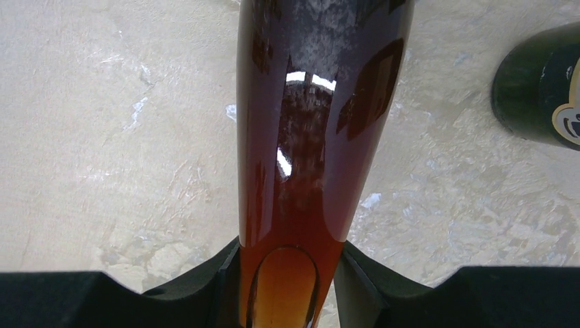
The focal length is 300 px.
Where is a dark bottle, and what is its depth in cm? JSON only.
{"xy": [536, 82], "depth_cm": 16.5}
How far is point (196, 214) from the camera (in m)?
0.237
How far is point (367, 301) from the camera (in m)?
0.072
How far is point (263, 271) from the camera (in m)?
0.106
